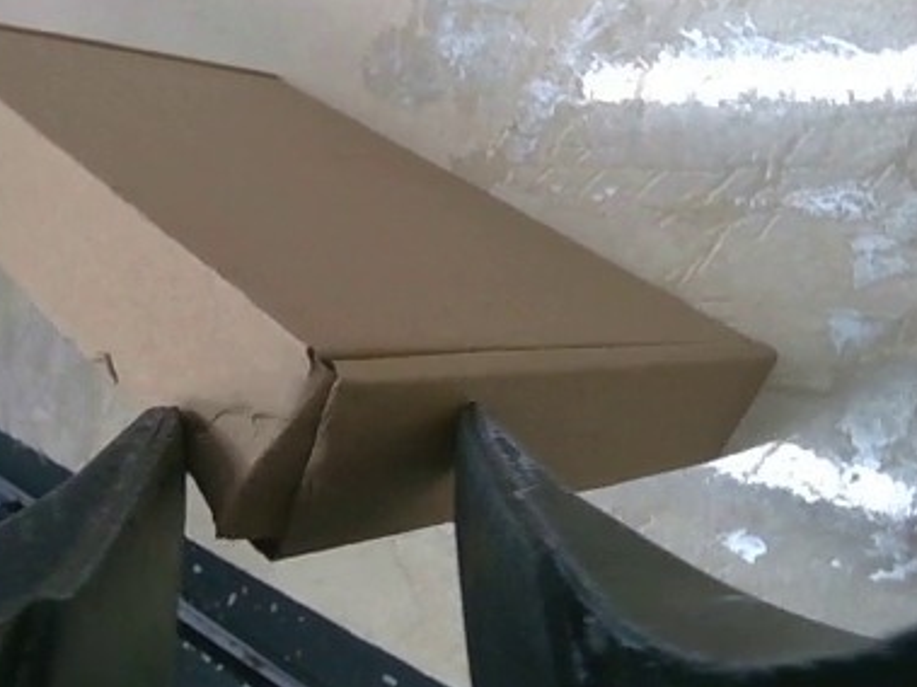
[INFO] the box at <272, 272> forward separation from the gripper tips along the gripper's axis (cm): 2.1
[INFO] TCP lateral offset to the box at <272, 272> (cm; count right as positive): -0.8
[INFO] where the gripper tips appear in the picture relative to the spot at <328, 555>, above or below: above
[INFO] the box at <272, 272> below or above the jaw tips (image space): above
